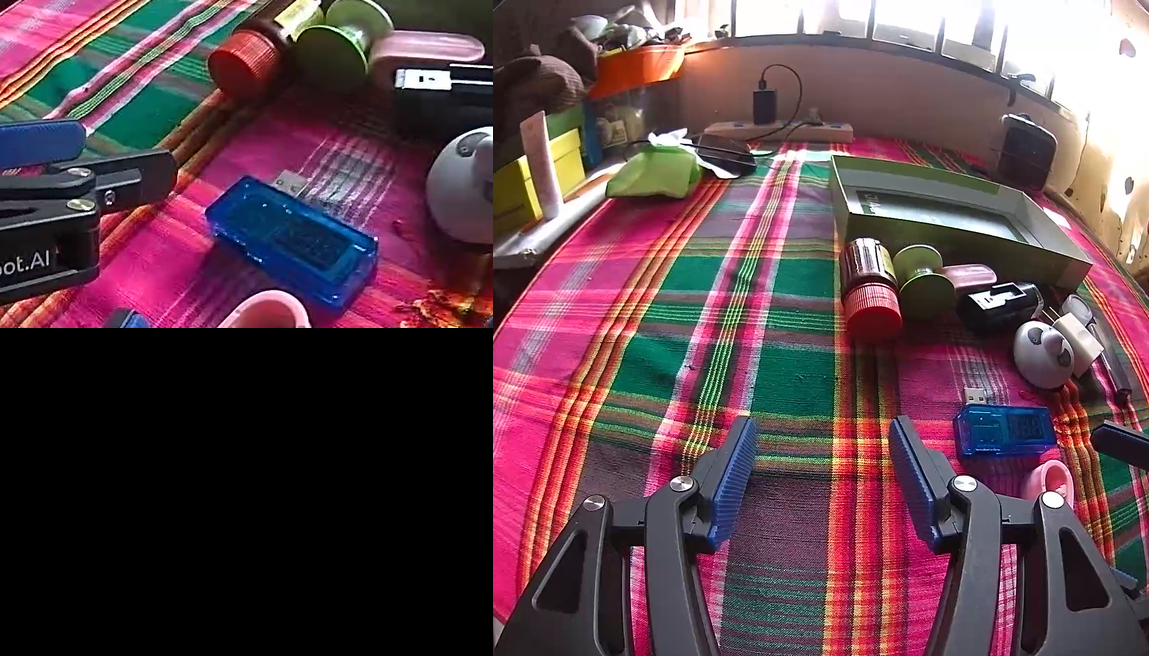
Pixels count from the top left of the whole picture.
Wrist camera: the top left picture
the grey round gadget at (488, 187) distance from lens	15.1 cm
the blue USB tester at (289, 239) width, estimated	2.6 cm
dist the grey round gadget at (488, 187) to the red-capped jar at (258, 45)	11.0 cm
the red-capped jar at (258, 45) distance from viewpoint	20.4 cm
